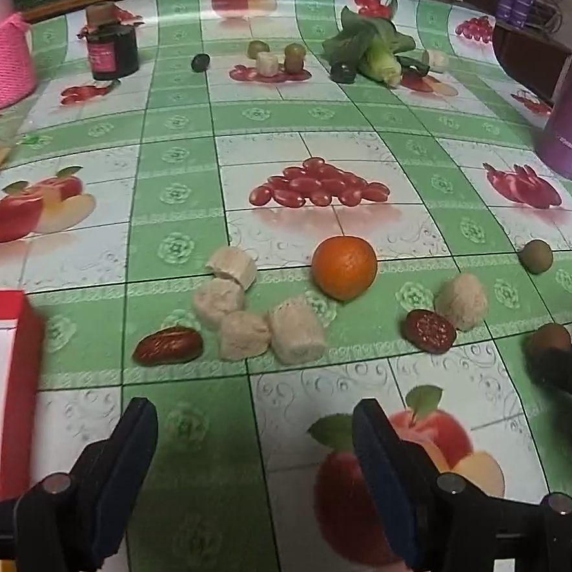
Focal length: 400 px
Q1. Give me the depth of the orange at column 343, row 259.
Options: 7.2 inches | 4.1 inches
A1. 7.2 inches

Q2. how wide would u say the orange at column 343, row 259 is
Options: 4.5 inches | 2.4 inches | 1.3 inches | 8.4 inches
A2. 1.3 inches

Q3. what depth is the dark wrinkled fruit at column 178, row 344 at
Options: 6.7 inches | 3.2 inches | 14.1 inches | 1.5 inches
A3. 6.7 inches

